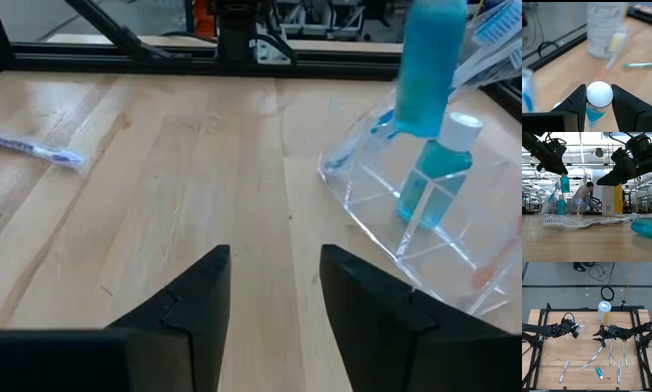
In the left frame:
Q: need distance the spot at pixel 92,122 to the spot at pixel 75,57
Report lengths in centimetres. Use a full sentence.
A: Measured point to point, the spot at pixel 92,122 and the spot at pixel 75,57 are 18.5 cm apart.
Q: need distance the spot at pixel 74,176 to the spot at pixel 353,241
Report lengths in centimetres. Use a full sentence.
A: Measured point to point, the spot at pixel 74,176 and the spot at pixel 353,241 are 26.3 cm apart.
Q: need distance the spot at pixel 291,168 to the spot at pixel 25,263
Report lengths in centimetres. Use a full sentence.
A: Measured point to point, the spot at pixel 291,168 and the spot at pixel 25,263 are 24.5 cm apart.
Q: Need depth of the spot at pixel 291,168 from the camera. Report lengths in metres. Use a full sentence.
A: The camera is separated from the spot at pixel 291,168 by 0.357 m.
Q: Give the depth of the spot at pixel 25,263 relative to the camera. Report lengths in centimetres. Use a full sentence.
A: From where the picture was taken, the spot at pixel 25,263 is about 24.8 cm away.
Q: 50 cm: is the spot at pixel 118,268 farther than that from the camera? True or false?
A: false
